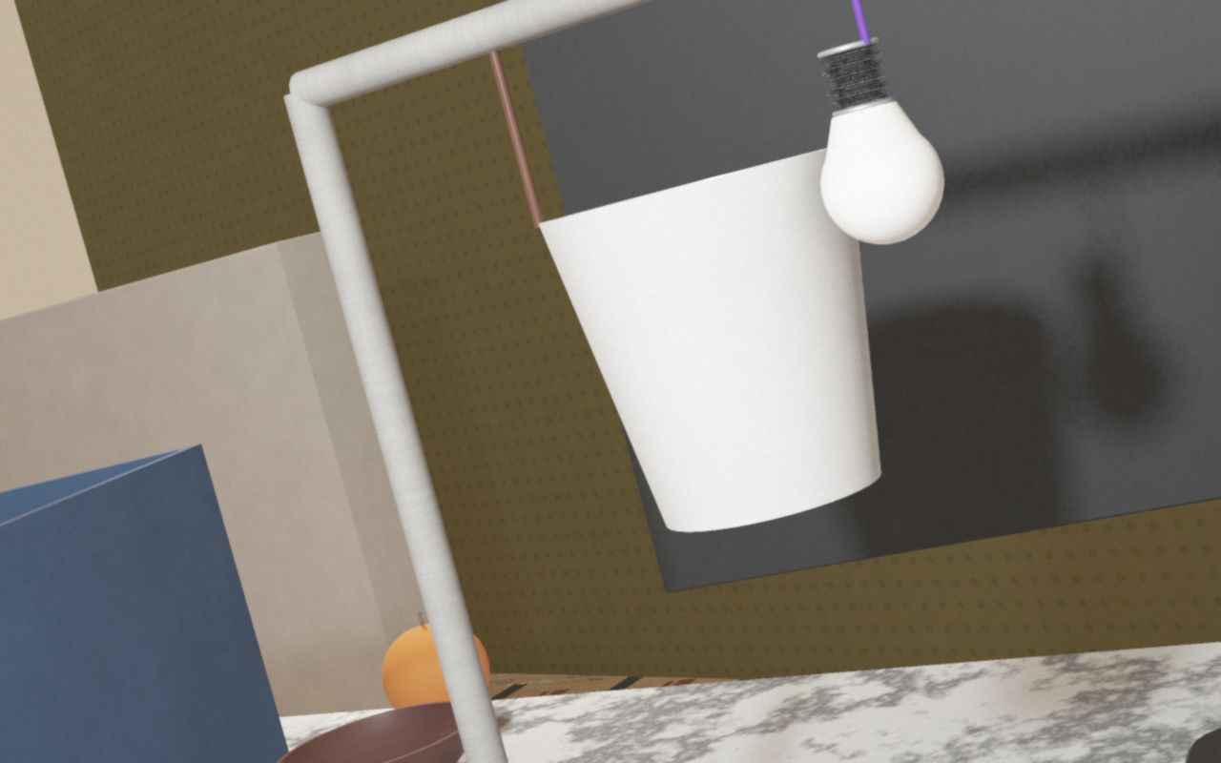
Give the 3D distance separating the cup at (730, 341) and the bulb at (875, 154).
6.4 centimeters
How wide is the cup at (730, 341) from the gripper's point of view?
7.4 centimeters
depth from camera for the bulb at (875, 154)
48.7 centimeters
